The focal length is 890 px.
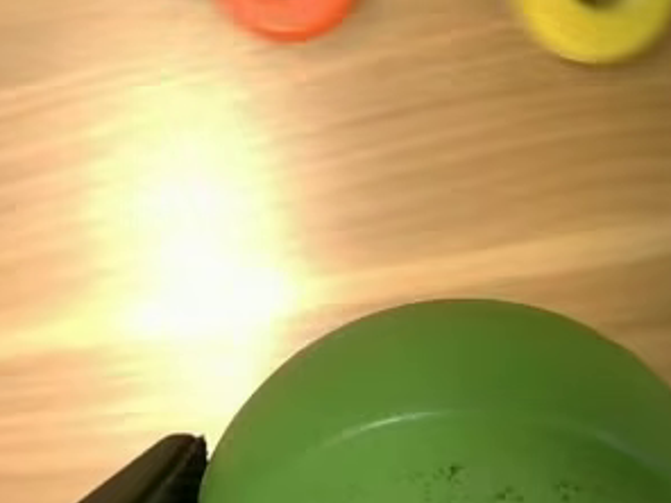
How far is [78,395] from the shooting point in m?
0.31

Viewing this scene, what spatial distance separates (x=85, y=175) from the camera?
0.939 feet

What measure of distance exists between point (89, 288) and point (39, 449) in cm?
6.2

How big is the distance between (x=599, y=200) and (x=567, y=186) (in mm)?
11

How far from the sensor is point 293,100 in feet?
0.90

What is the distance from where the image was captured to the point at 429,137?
27.3 cm

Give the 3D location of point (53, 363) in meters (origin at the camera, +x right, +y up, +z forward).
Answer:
(-0.091, -0.036, 0.308)

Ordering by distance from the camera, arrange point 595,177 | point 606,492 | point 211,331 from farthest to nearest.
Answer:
1. point 211,331
2. point 595,177
3. point 606,492

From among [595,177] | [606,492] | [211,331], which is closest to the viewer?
[606,492]

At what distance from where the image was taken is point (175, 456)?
3.51 inches

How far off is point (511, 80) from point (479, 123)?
1.6 centimetres

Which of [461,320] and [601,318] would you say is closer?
[461,320]

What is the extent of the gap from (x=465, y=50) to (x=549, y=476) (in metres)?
0.21

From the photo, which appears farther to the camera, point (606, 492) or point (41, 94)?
point (41, 94)

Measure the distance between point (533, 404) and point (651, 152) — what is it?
21.4cm

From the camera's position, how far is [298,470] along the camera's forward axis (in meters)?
0.08

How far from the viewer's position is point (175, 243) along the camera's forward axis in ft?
0.95

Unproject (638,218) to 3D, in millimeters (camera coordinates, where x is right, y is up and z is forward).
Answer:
(97, 10, 275)

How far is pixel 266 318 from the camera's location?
29.7 centimetres

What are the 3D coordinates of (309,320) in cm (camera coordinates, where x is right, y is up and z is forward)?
(-0.8, -2.2, 29.5)

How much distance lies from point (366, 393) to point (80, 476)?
26.5 centimetres

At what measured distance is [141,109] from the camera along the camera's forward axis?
0.912ft
